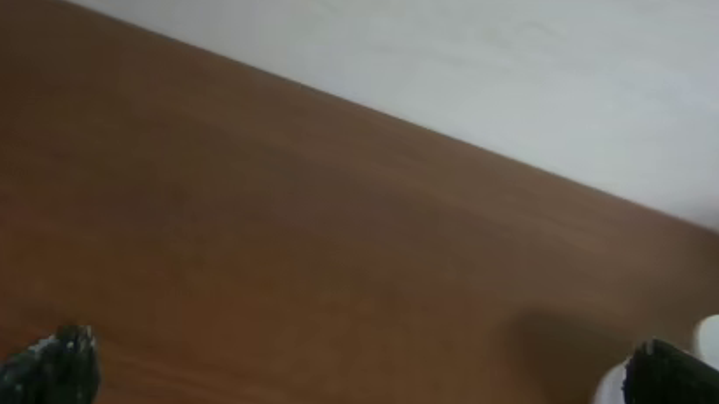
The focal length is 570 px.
Q: The surface at 2,28 is how far from the camera? Measure in centimetres.
A: 50.6 centimeters
Q: Give the depth of the surface at 448,39 relative to the camera. Measure in centimetres.
A: 58.3 centimeters
Q: whether the surface at 539,191 is farther from the viewer than the surface at 130,373
A: yes
Q: Depth estimate for the surface at 616,41, please. Measure in centimetres.
A: 56.4 centimeters
Q: Determine the distance from the surface at 130,373 to the surface at 539,191. Measure in centimetres.
A: 44.4 centimeters
Q: The surface at 167,74 is how far from the camera? Measure in centimetres.
A: 53.7 centimeters
Q: Depth reading at the surface at 277,240? Measure in centimetres.
A: 39.1 centimeters
